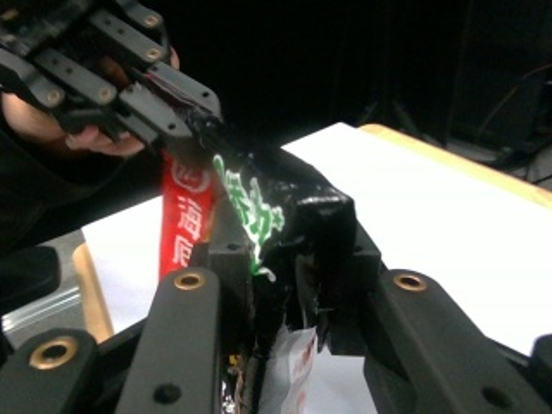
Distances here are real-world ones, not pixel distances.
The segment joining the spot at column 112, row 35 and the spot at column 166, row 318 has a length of 156 millimetres.
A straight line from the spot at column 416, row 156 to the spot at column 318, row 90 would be 957 millimetres long.
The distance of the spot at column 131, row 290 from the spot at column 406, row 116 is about 1472 millimetres.
